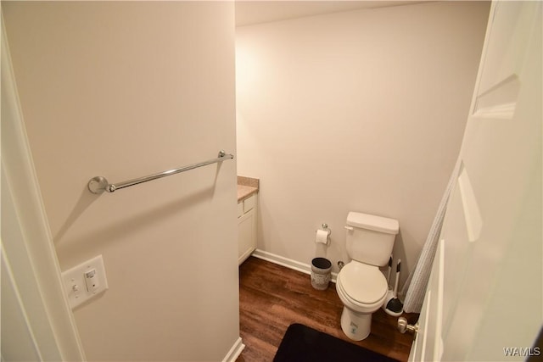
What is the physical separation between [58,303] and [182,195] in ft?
1.87

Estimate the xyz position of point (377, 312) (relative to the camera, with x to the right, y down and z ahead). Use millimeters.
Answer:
(909, 1132, 2016)

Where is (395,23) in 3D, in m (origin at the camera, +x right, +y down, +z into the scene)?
(0.89, -1.13, 1.67)

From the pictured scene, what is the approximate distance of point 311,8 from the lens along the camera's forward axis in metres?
1.76

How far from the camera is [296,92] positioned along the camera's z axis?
209cm

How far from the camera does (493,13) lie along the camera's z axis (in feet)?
2.17

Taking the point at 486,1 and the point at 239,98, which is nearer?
the point at 486,1

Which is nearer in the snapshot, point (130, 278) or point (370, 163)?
point (130, 278)

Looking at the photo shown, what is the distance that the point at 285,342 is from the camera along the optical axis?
5.72ft

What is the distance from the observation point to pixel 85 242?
0.68 meters

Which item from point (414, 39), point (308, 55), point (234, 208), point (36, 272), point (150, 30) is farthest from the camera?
point (308, 55)

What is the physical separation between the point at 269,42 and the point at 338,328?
248cm

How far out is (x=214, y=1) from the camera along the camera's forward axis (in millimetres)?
979

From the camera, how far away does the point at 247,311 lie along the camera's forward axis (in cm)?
201

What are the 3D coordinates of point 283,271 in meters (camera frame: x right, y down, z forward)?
(0.13, 0.97, 2.51)

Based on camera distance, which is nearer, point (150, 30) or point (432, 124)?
point (150, 30)

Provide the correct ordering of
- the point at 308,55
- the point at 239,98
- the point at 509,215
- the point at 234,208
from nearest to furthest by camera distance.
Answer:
1. the point at 509,215
2. the point at 234,208
3. the point at 308,55
4. the point at 239,98

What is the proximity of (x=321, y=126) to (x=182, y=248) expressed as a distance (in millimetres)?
1539

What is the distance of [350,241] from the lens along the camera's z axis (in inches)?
79.4

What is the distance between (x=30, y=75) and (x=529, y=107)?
34.6 inches

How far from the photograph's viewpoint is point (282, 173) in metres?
2.34

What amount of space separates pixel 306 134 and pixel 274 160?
42cm

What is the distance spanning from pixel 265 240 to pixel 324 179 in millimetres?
1000
